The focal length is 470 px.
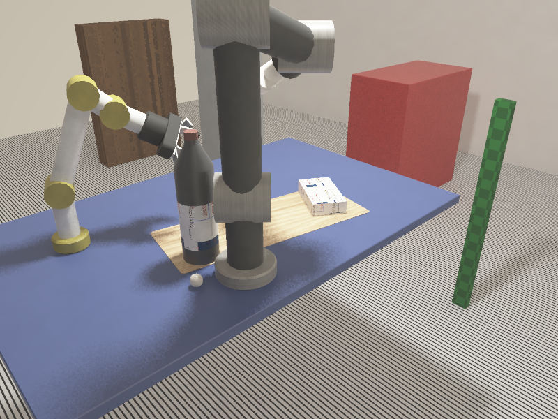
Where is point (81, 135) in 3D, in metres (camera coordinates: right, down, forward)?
(-0.446, -0.167, 1.052)

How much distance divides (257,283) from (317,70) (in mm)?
475

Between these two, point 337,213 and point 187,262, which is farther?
point 337,213

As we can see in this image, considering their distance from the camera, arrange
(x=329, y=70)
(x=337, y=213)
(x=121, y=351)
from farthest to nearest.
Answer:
(x=337, y=213)
(x=329, y=70)
(x=121, y=351)

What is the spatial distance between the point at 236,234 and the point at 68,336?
1.231 feet

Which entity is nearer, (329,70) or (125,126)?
(329,70)

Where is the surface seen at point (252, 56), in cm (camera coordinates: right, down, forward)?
(-4.6, -26.1, 79.8)

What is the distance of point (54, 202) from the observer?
3.526 ft

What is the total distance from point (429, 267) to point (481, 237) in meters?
0.579

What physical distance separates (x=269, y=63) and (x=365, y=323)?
157.8 centimetres

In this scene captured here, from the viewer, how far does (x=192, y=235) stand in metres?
1.057

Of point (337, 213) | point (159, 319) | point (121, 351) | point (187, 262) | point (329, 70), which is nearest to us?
point (121, 351)

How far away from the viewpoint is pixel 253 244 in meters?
0.995

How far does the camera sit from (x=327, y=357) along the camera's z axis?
2098 millimetres

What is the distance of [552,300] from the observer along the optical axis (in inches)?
96.98

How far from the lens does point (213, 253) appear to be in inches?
43.18

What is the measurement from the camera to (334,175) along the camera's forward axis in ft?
5.170

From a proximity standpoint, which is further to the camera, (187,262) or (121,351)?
(187,262)

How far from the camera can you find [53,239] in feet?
3.722

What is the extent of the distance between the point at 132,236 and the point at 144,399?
99.0cm

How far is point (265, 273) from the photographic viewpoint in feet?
3.315

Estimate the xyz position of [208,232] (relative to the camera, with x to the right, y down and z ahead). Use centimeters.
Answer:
(-16.0, 5.2, 106.3)

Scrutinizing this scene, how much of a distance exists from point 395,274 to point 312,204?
1.544m
